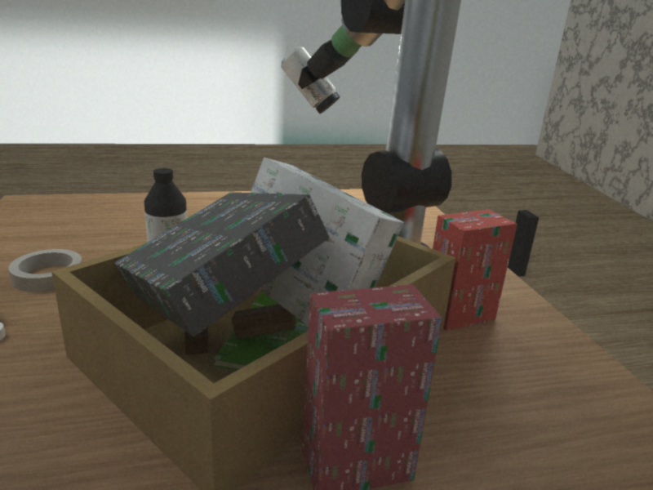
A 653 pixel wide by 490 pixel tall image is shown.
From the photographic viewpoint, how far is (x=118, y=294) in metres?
0.66

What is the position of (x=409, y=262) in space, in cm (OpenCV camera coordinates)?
(11.7, 2.5, 73.7)

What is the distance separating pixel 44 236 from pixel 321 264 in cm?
61.8

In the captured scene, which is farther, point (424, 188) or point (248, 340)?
point (424, 188)

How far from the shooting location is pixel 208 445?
1.469 ft

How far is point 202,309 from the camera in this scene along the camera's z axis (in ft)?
1.61

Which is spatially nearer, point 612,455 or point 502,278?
point 612,455

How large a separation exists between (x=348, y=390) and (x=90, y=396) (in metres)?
0.33

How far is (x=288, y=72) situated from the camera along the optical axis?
1.08 metres

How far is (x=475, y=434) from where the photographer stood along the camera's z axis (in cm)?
56.9

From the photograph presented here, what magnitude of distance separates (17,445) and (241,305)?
33.5 centimetres

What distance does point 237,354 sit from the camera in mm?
652

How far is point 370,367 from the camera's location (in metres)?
0.43

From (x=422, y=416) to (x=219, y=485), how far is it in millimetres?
193

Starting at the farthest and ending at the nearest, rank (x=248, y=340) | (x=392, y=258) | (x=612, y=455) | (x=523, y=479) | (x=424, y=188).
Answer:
(x=424, y=188) → (x=392, y=258) → (x=248, y=340) → (x=612, y=455) → (x=523, y=479)

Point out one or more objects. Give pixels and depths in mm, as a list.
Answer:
- block (262,321): 666 mm
- jar (316,90): 1075 mm
- box (222,256): 497 mm

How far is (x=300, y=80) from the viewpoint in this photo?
1.05m

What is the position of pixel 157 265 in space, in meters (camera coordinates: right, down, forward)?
(-0.178, 0.022, 0.547)
